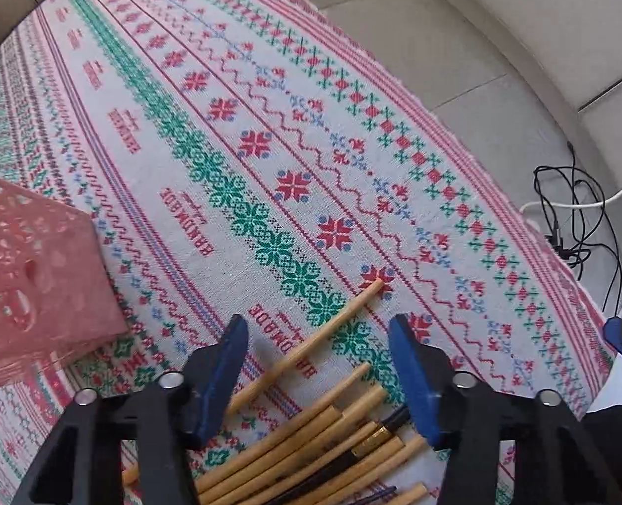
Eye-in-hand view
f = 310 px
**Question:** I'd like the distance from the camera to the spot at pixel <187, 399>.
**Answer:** approx. 7.4 cm

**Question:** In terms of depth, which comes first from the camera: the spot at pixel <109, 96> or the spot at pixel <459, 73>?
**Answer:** the spot at pixel <109, 96>

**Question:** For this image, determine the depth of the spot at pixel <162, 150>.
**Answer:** approx. 14.3 cm

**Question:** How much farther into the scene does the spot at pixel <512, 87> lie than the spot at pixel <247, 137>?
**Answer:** approx. 30.9 cm

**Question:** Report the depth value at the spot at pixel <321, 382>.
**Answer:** approx. 13.3 cm

